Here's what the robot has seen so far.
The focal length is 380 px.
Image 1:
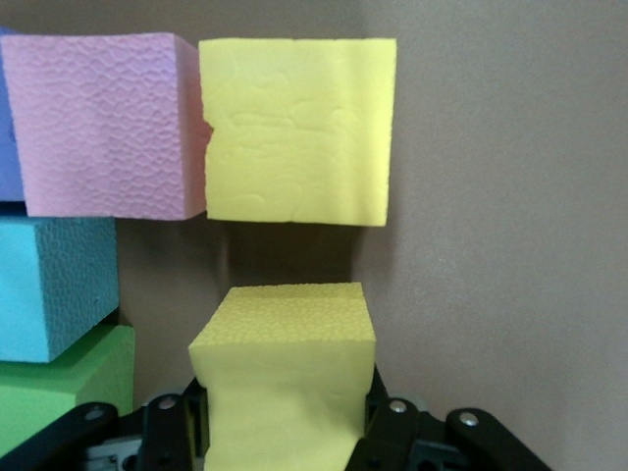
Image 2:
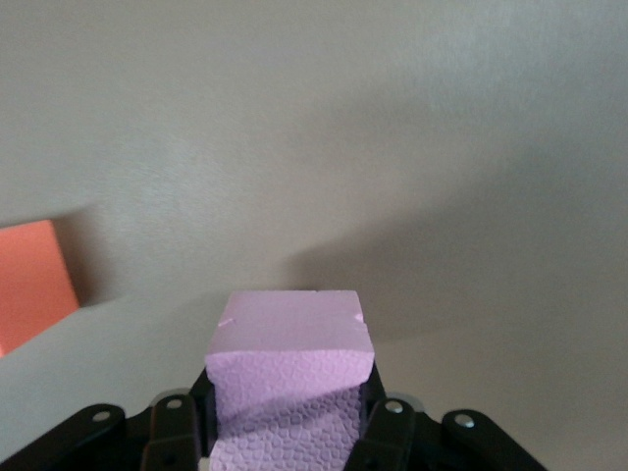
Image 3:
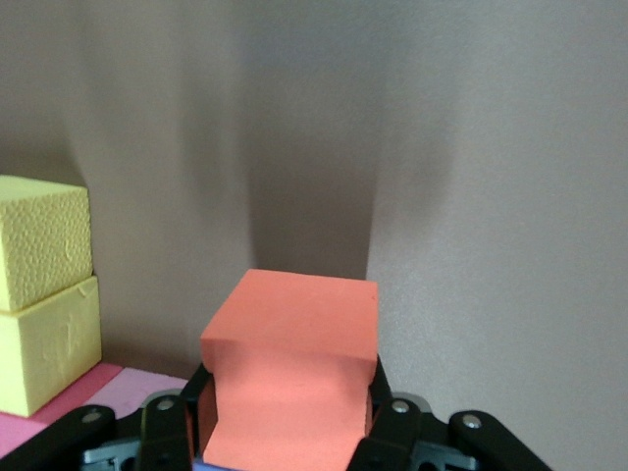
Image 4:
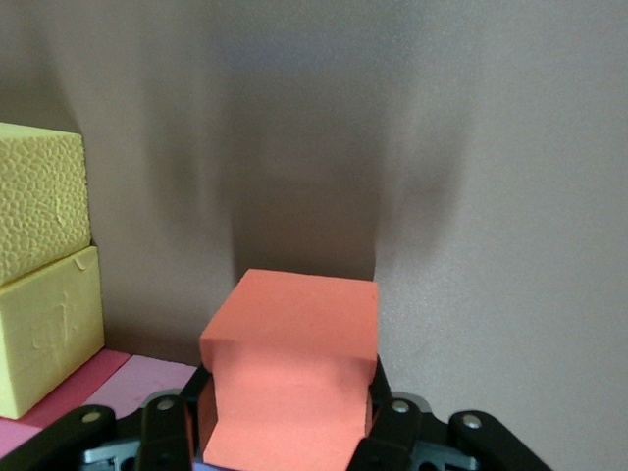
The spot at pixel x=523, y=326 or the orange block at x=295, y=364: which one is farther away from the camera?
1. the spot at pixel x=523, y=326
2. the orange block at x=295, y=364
1
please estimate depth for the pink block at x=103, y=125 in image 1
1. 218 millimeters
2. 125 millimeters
2
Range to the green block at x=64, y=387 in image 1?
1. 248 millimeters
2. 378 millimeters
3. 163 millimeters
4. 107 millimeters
3
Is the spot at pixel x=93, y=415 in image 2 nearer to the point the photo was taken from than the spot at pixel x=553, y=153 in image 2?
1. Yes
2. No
1
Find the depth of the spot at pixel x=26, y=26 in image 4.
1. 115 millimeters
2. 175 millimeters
2
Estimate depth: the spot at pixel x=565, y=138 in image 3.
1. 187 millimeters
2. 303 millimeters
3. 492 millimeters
1
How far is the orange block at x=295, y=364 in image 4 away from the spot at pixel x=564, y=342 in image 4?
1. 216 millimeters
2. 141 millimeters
2
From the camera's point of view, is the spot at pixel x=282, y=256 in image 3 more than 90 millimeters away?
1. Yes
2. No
1
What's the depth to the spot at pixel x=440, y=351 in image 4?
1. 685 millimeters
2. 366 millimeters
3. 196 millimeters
3
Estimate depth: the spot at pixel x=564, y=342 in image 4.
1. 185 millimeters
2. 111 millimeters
1
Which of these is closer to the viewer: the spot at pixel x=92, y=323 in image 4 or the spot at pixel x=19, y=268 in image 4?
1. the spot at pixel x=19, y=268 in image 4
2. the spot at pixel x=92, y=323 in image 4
1
